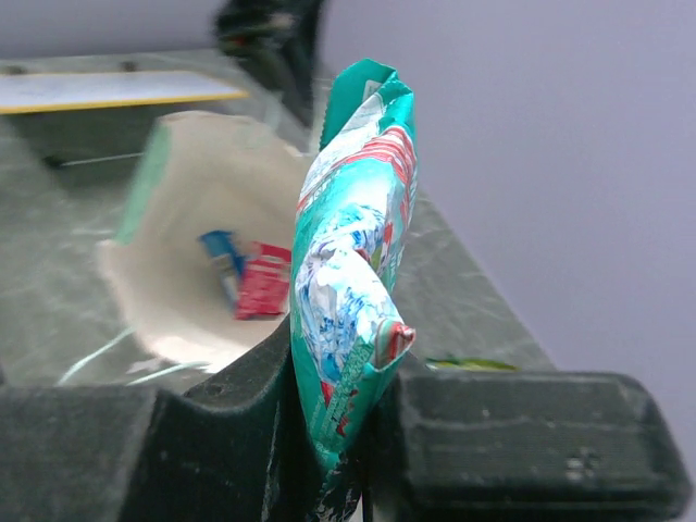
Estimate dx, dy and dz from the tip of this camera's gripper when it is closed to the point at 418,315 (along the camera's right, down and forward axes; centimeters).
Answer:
(10.4, 7.8, 54.9)

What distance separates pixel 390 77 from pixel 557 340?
2.355 ft

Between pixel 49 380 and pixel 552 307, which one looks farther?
pixel 552 307

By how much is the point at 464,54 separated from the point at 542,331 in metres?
0.498

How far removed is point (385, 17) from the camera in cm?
79.6

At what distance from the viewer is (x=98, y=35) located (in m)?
0.697

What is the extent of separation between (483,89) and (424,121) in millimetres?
135

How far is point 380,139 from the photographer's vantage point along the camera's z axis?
0.132 meters

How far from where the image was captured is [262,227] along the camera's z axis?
592 mm

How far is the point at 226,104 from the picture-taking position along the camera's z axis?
0.747 metres

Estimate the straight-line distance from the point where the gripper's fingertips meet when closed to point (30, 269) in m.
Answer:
0.512

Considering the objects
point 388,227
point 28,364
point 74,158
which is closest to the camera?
point 388,227

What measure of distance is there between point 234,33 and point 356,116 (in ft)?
0.651

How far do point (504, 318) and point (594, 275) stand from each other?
6.79 inches

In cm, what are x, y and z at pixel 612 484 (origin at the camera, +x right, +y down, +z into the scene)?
(1.8, 1.6, 3.0)

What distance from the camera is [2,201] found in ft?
1.697

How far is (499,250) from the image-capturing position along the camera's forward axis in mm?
781

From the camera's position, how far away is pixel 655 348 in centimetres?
63.4

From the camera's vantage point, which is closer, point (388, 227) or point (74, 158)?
point (388, 227)

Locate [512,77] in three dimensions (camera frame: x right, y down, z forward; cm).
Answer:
(24.3, -27.9, 65.8)

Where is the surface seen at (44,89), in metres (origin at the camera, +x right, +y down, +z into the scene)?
(-0.356, -0.192, 0.483)

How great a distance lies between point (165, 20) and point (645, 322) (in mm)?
927

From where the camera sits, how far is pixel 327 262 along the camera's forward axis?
81 millimetres

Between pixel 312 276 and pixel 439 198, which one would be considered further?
pixel 439 198

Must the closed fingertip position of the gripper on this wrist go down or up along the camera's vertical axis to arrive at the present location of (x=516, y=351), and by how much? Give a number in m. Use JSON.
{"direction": "down", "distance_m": 0.148}

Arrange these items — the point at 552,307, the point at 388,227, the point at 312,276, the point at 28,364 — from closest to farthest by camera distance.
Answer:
the point at 312,276 → the point at 388,227 → the point at 28,364 → the point at 552,307

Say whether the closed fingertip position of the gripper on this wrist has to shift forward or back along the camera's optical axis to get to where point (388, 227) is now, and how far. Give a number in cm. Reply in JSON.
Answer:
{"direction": "back", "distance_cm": 4.3}
